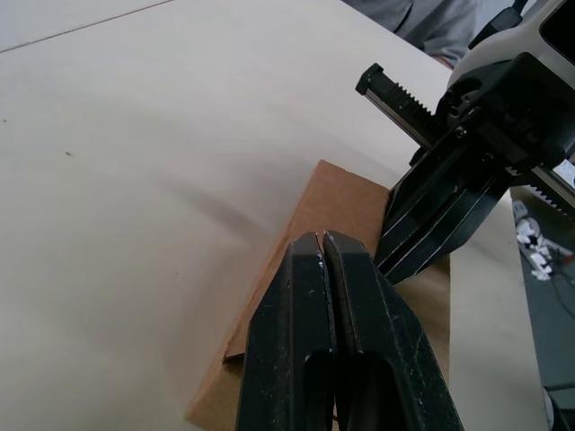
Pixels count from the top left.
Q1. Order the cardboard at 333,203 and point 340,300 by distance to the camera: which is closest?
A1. Point 340,300.

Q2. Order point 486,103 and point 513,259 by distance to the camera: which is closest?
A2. Point 486,103.

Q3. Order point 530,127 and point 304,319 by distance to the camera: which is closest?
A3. Point 304,319.

